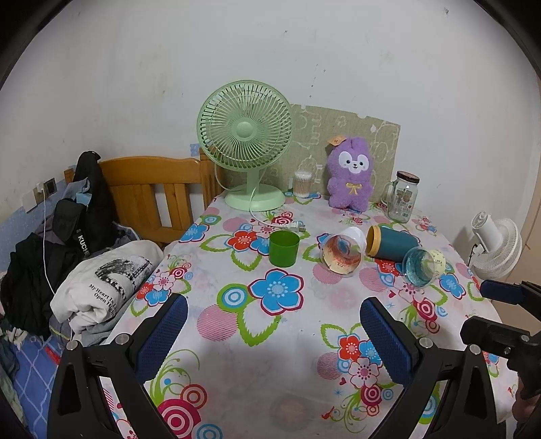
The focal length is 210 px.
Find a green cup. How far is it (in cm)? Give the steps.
Position in the image: (282, 241)
Edges: (283, 267), (284, 230)
Size in the image = sqrt((284 - 283)**2 + (267 - 230)**2) = 37 px
Physical size ~ 6.7 cm
Depth = focal length * physical size / size in the image = 210 * 6.7 / 37 = 38.0 cm
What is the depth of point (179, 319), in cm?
9.6
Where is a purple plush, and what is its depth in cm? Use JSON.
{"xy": [350, 165], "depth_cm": 52.8}
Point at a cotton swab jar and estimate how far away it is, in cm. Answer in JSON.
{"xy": [303, 177], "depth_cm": 60.1}
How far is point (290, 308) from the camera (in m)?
0.28
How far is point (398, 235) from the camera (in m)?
0.37
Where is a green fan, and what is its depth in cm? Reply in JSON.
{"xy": [245, 119], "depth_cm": 37.8}
